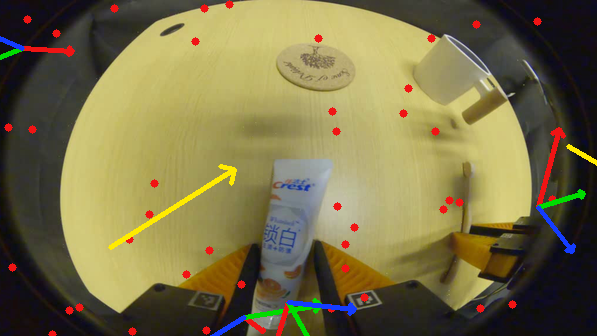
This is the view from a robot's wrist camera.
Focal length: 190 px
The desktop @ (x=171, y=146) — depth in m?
0.153
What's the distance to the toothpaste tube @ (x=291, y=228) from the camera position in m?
0.109
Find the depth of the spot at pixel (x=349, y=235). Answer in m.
0.152
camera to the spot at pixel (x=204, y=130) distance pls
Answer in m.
0.161
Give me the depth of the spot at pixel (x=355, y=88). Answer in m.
0.189
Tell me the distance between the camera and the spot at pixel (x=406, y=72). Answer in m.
0.212
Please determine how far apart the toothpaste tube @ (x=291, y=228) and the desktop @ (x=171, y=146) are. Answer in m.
0.145
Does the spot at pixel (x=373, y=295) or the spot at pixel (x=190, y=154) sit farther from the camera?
spot at pixel (x=190, y=154)
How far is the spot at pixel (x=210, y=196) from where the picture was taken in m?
0.148
